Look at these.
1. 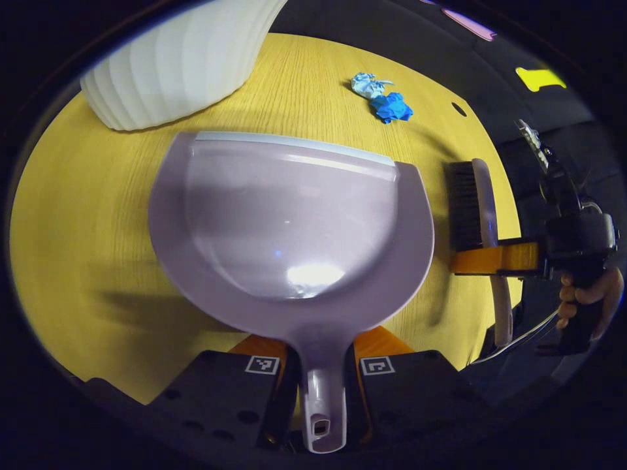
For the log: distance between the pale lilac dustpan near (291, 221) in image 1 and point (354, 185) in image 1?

Roughly 0.058 m in a straight line.

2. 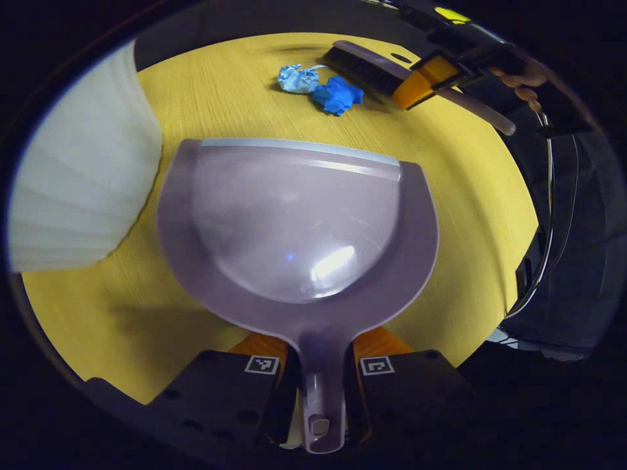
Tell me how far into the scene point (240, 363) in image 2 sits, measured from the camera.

About 0.069 m.

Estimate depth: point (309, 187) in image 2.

It's roughly 0.143 m from the lens.

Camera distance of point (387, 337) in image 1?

About 0.096 m.

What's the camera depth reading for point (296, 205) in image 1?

It's about 0.146 m away.

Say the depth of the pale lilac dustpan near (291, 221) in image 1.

That's 0.144 m.

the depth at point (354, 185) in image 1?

Close to 0.155 m.

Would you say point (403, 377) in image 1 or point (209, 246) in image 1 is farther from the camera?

The more distant is point (209, 246) in image 1.

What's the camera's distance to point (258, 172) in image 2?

I'd say 0.137 m.

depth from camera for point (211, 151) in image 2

Looks like 0.127 m.

